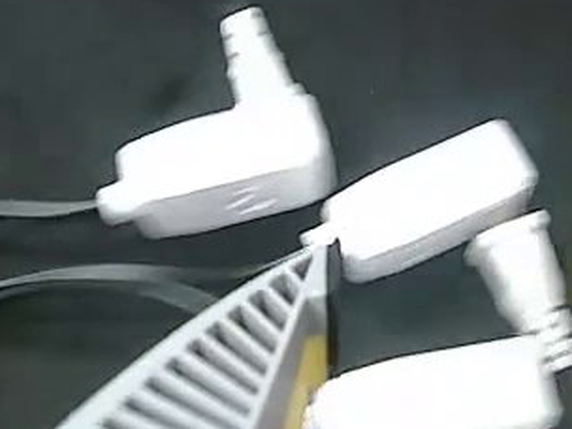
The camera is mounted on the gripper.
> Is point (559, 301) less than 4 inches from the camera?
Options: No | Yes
No
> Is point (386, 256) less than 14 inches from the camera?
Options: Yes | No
Yes
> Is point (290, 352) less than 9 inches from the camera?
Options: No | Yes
Yes
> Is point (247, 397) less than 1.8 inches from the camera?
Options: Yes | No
No
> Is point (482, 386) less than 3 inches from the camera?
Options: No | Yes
No
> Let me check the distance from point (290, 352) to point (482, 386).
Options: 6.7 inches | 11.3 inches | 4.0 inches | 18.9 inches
4.0 inches
